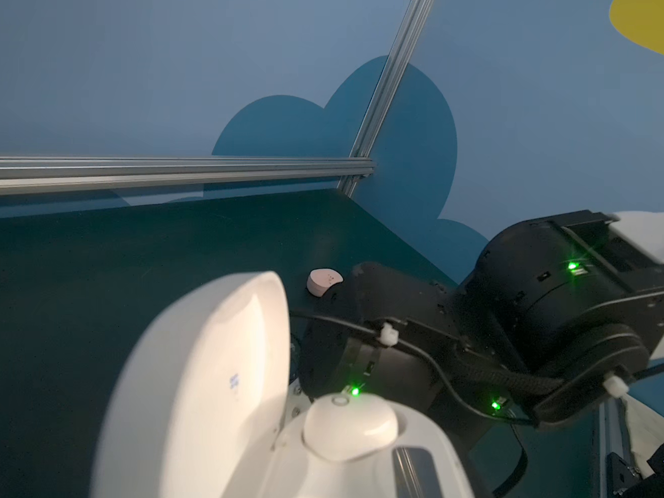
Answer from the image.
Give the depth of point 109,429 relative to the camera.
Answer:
around 66 mm
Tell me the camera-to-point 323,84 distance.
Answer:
around 685 mm
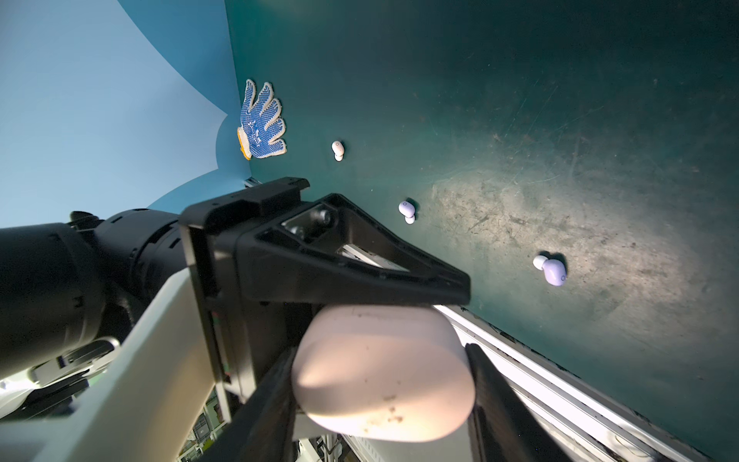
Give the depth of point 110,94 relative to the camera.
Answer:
around 498 mm
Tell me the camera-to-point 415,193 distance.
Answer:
around 322 mm
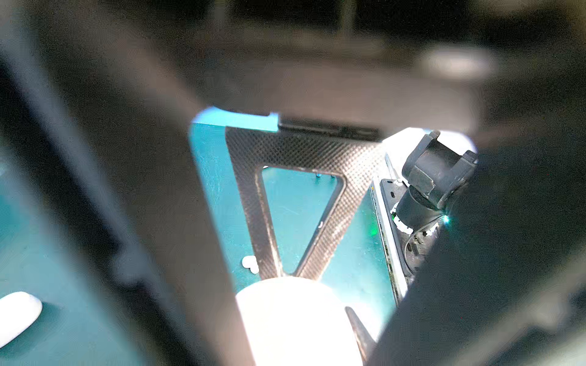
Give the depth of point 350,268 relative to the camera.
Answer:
around 310 mm
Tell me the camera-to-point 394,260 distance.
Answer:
around 316 mm
